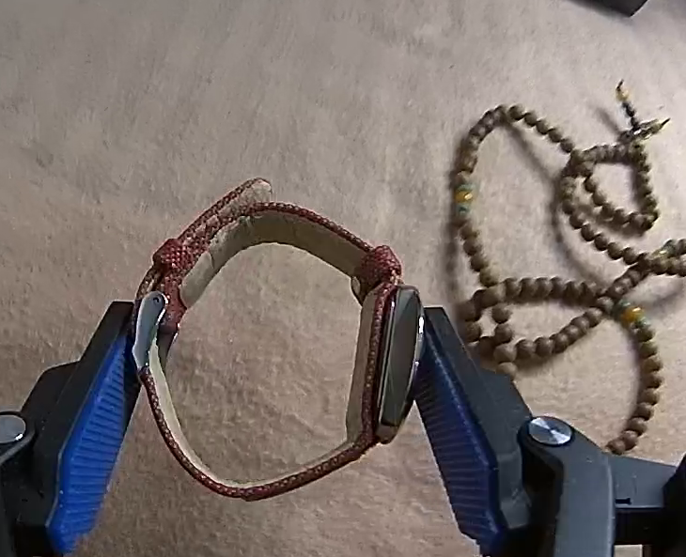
**Question:** depth of the spot at [73, 521]
I need it in metres. Roughly is fine. Leave out the unit.
**Answer:** 0.07

**Question:** depth of the spot at [373, 541]
I need it in metres. Roughly is fine. Leave out the unit.
**Answer:** 0.15

**Question:** depth of the red-strapped watch located at [279, 329]
I need it in metres. Roughly is fine. Leave out the unit.
**Answer:** 0.17

**Question:** depth of the spot at [326, 10]
I need it in metres. Roughly is fine. Leave out the unit.
**Answer:** 0.24

**Question:** depth of the spot at [81, 514]
I need it in metres. Roughly is fine. Leave out the unit.
**Answer:** 0.07

**Question:** depth of the spot at [99, 530]
I need it in metres. Roughly is fine. Leave out the unit.
**Answer:** 0.13

